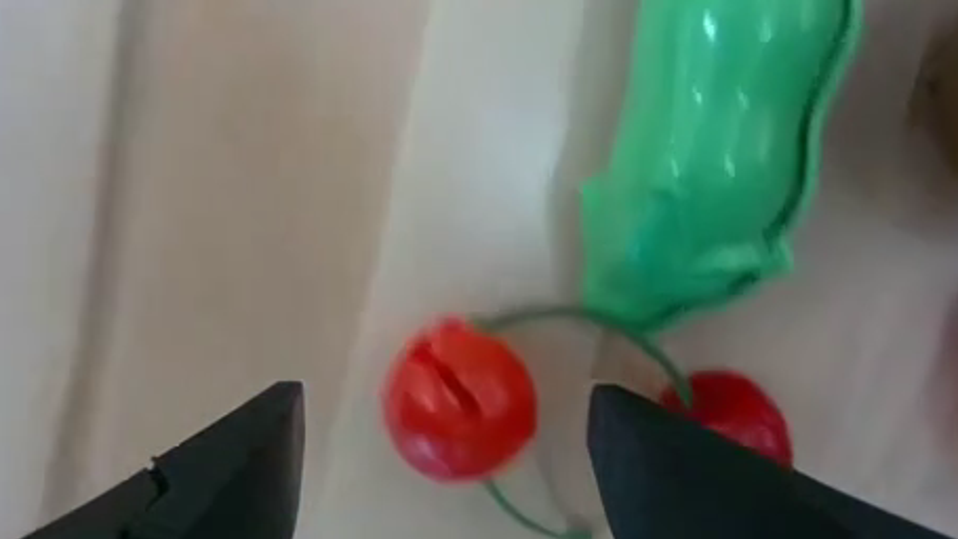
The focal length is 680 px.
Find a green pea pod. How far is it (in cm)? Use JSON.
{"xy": [697, 198], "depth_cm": 9.8}
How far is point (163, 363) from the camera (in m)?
0.123
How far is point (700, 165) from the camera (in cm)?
9.7
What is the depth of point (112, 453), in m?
0.125
